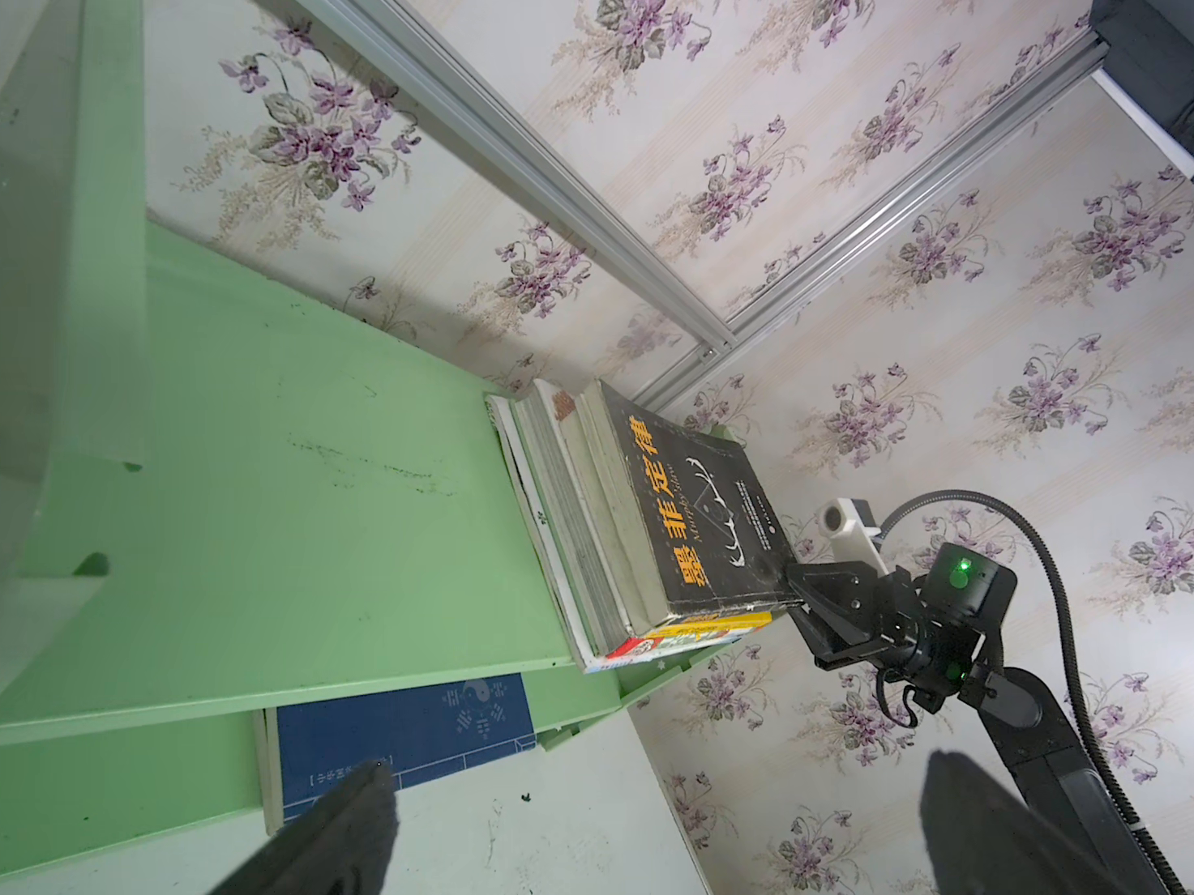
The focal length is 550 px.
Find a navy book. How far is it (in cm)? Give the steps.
Location: (440, 729)
Edge pixels: (260, 773), (532, 723)
Size in the image = sqrt((532 - 260)^2 + (773 - 723)^2) = 277 px
True size: about 18.1 cm
Distance = focal length * true size / size in the image = 550 * 18.1 / 277 = 35.9 cm
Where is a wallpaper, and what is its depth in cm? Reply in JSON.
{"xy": [1067, 354], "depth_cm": 68.6}
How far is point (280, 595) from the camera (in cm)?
19.4
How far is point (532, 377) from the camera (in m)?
0.724
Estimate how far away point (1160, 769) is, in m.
0.620
